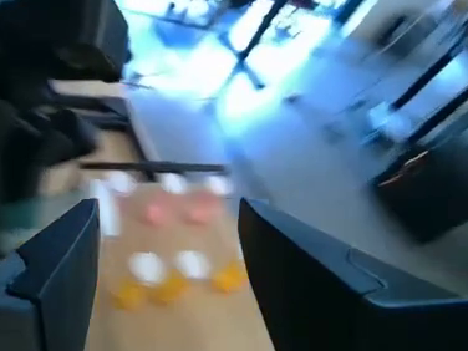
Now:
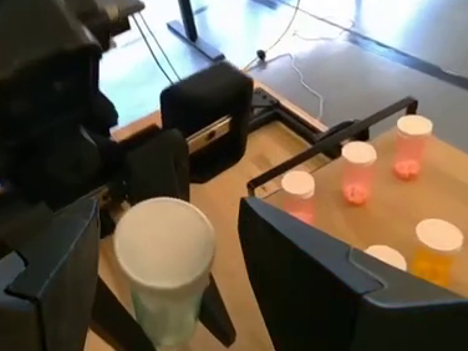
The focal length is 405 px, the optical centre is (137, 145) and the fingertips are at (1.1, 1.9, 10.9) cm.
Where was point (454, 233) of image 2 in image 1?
[203, 267]
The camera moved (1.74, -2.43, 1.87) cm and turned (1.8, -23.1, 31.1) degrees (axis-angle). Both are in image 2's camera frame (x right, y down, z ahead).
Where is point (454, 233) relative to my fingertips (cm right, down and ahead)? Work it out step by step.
In image 1: (203, 267)
Lens distortion: small
With the camera's turn undone = (203, 267) rotated by (-1.8, 23.1, -31.1) degrees = (461, 194)
Parallax in y = 194 − 233 = -39 px
Pixels from centre = 194 − 145 = 49 px
Depth = (focal length × move down − pixels from centre × move ahead) / parallax = (405 × (-2.43) − 49 × 1.87) / (-39) = (-984.15 − 91.63) / (-39) = -1075.78 / (-39) = 27.6 cm
Right of the camera ≈ 21.9 cm
Down from the camera ≈ 6.1 cm
From the fingertips = (right, down, depth) − fingertips = (21.9, 6.1, 27.6) − (1.1, 1.9, 10.9) = (20.8, 4.2, 16.7) cm
Between the fingers? no
